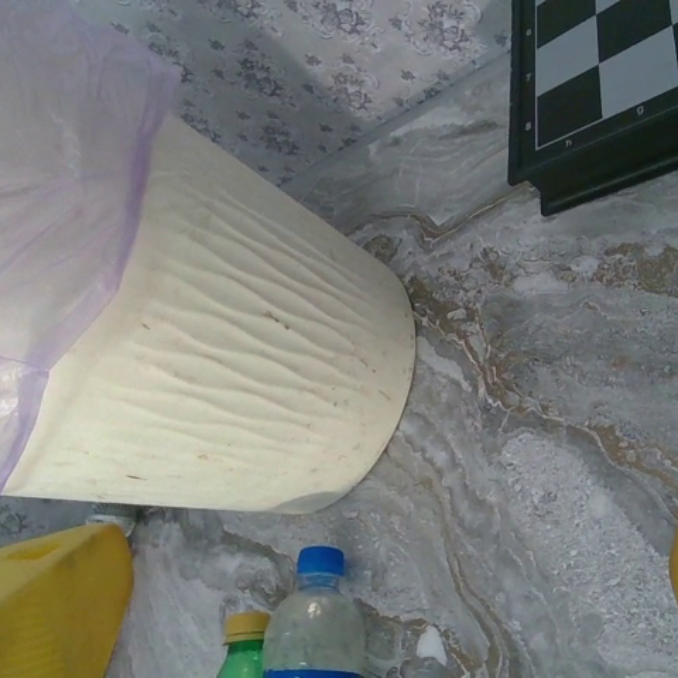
gripper centering move for the chessboard located at (630, 88) (centimeters): right 12.5, then up 6.9
L/R offset from the jaws to the green bottle located at (245, 629) (centimeters): left 10.0
finger alignment to the pink bag located at (57, 102) (centimeters): left 13.9, then up 6.4
up-down alignment to the green bottle located at (245, 629), tool frame (centimeters): down 25.5
